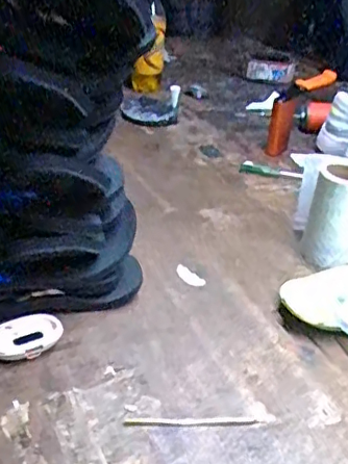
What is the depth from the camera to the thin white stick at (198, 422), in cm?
44.1
